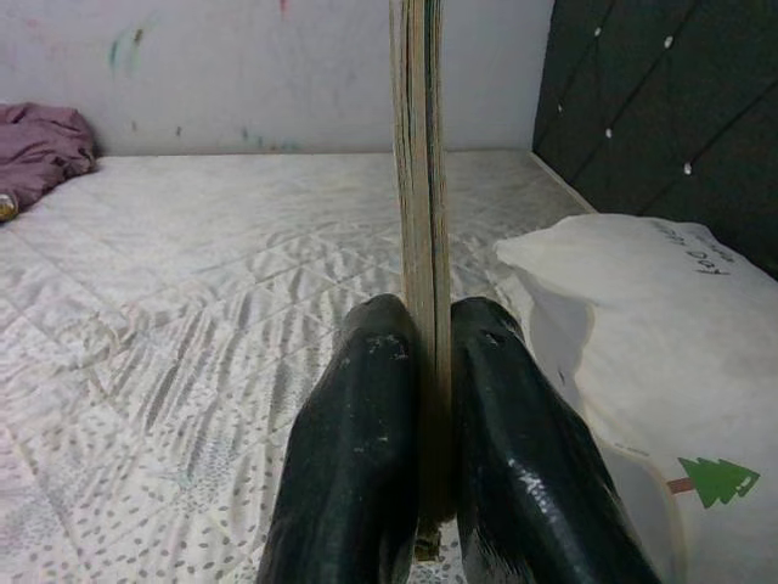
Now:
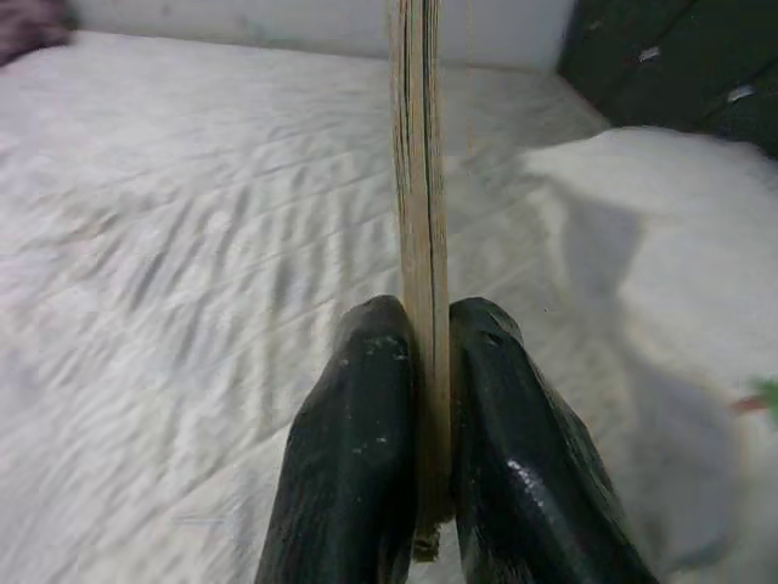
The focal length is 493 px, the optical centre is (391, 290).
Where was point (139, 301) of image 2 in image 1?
[155, 414]
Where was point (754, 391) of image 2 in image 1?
[688, 474]
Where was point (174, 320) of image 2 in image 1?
[185, 431]
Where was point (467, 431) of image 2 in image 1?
on the gripper
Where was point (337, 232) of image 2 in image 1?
[330, 332]
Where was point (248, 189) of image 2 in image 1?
[250, 296]
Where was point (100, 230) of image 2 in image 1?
[121, 349]
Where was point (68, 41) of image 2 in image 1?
[94, 170]
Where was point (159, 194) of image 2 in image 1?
[173, 309]
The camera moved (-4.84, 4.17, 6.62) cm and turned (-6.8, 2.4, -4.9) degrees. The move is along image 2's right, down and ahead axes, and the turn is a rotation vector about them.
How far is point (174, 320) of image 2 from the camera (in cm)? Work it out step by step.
Match in image 1: (185, 431)
Lens distortion: small
Corrected for the turn = (185, 431) rotated by (6.8, -2.4, 4.9) degrees = (157, 353)
Disparity in y = 353 - 320 = 33 px
Pixels from centre = 353 - 290 = 63 px
Depth = (focal length * move down - pixels from centre * move ahead) / disparity = (493 * 4.17 - 63 * 6.62) / 33 = (2055.81 - 417.06) / 33 = 1638.75 / 33 = 49.7 cm
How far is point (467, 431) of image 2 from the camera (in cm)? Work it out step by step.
Match in image 1: it moves with the camera, so can't triangulate
Depth: about 6.6 cm
